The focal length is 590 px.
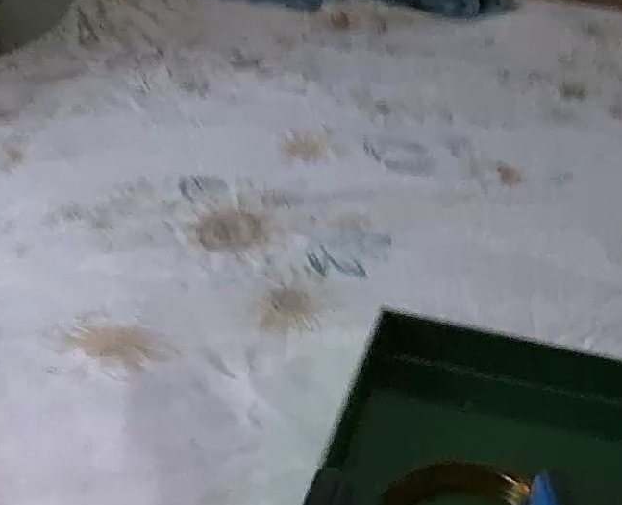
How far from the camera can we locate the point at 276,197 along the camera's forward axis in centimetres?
52.8

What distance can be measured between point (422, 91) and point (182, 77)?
1.259 feet

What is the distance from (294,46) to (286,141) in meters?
0.528

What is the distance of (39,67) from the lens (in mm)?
1008

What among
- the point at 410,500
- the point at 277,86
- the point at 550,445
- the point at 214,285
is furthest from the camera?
the point at 277,86

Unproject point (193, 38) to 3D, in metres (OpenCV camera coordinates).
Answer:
(-0.259, -0.444, 1.164)

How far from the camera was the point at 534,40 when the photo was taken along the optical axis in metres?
1.149

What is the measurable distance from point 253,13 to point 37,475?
44.88 inches

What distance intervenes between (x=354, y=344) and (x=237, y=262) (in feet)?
0.402

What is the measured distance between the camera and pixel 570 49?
3.694ft

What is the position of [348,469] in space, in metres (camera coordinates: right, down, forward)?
(0.016, 0.107, 0.277)

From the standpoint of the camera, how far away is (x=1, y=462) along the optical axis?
0.907 feet

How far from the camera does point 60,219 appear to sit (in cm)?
50.1

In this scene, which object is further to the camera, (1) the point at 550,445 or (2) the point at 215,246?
(2) the point at 215,246

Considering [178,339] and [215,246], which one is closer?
[178,339]

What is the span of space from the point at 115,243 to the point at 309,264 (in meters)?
0.162

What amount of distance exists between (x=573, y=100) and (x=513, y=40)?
327 mm

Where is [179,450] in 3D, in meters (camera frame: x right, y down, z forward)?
(-0.071, 0.098, 0.286)

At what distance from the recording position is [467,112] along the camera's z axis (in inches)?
30.21

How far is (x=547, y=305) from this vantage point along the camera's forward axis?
1.287 ft

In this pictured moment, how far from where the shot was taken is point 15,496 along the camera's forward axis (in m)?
0.258

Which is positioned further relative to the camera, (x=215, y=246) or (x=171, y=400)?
(x=215, y=246)

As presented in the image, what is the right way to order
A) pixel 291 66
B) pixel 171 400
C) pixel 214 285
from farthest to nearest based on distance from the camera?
pixel 291 66 > pixel 214 285 > pixel 171 400
